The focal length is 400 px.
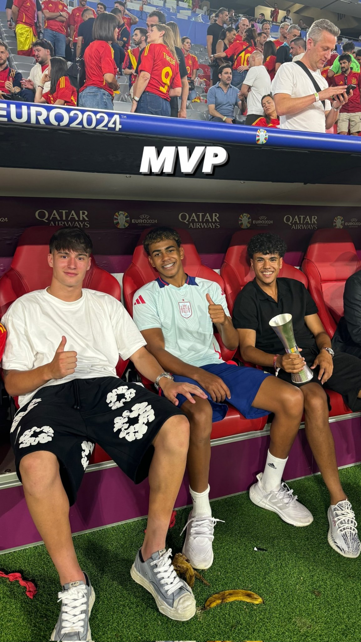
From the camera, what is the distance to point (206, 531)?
4.85 ft

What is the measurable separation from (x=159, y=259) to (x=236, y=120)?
726 millimetres

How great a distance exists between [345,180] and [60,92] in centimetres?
157

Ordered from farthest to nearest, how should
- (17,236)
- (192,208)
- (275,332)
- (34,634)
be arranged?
1. (192,208)
2. (17,236)
3. (275,332)
4. (34,634)

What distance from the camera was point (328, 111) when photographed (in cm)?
208

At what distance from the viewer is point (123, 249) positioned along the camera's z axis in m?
2.40

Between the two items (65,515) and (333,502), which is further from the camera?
(333,502)

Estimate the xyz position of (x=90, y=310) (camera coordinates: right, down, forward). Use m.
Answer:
(-0.38, -0.04, 1.67)

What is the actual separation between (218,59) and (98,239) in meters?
1.10

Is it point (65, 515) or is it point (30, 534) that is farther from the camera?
point (30, 534)

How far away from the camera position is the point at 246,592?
4.29 ft

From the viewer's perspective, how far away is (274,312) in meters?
2.06

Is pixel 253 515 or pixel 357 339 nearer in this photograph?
pixel 253 515

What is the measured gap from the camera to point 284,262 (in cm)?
282

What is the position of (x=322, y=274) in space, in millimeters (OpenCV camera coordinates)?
(906, -299, 2549)

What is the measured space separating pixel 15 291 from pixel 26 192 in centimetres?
69

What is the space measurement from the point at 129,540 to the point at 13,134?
1573 millimetres

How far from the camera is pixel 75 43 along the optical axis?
1596mm

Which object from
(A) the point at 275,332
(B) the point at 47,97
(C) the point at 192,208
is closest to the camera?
(B) the point at 47,97

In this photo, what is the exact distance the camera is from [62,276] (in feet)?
5.29

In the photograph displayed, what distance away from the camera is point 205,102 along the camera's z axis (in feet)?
6.09

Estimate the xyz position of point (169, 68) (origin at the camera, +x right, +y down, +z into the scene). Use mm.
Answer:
(-49, -1133, 1785)

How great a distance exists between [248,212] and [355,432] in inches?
61.7
